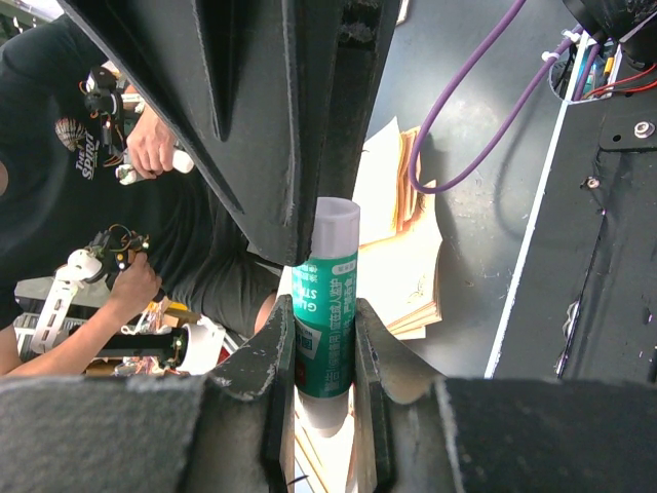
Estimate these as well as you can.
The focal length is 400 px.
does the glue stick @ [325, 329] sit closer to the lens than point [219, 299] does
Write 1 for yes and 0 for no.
1
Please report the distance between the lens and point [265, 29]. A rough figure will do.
It's 8 centimetres away.
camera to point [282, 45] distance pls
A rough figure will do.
It's about 8 centimetres away.
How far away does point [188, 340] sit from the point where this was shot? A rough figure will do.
It's 90 centimetres away.
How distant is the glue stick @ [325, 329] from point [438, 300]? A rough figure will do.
Roughly 34 centimetres in a straight line.
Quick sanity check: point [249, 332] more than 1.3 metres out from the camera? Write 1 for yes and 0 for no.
0
